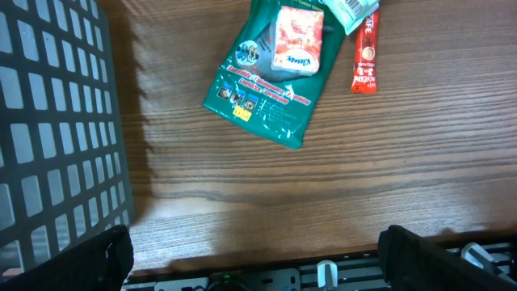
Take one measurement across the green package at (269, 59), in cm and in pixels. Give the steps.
Real span ≈ 12.6 cm
Endpoints: (232, 45), (324, 82)
Span in pixels = √((324 - 232)² + (82 - 45)²) = 99 px
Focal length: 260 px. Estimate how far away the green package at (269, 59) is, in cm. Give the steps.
Distance from the camera = focal length × real span / span in pixels = 260 × 12.6 / 99 = 33.1 cm
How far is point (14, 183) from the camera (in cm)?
16.2
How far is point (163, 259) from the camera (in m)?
0.379
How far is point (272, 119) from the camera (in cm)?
34.0
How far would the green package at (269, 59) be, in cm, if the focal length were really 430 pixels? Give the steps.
Distance from the camera = focal length × real span / span in pixels = 430 × 12.6 / 99 = 54.7 cm
